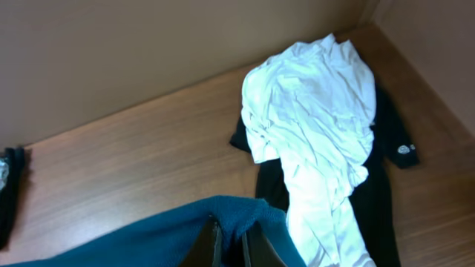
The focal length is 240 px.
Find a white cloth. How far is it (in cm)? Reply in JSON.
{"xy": [309, 95], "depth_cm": 58.5}
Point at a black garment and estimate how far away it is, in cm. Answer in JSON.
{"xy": [369, 199], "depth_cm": 46.9}
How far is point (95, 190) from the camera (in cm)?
60.1
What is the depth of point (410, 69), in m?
0.58
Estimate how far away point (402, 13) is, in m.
0.56
